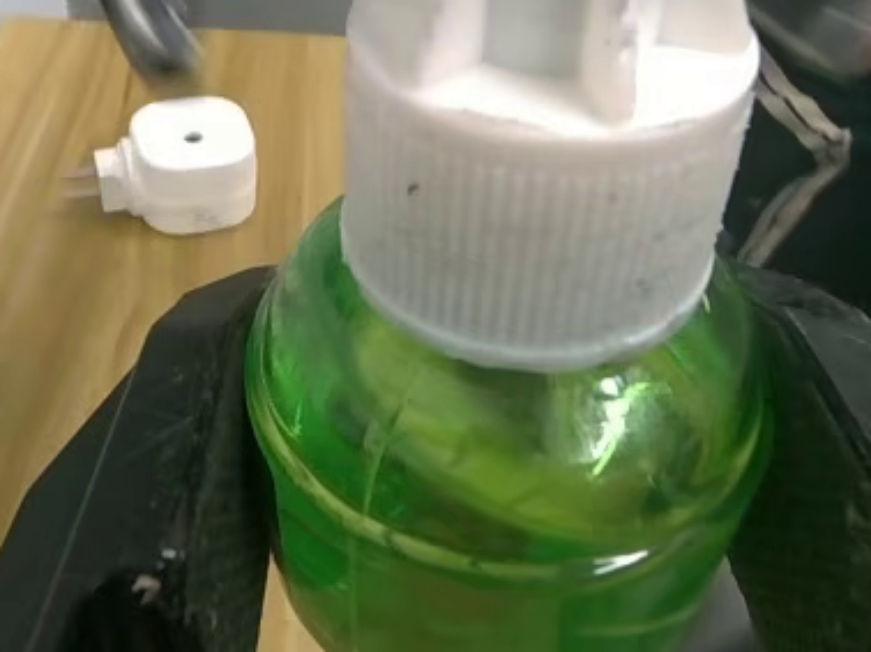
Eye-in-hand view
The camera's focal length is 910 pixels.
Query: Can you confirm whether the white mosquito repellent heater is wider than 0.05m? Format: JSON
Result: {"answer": true}
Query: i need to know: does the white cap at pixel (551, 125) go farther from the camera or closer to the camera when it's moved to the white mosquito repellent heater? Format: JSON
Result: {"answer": "farther"}
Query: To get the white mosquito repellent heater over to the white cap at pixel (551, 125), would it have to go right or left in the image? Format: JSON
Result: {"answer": "right"}
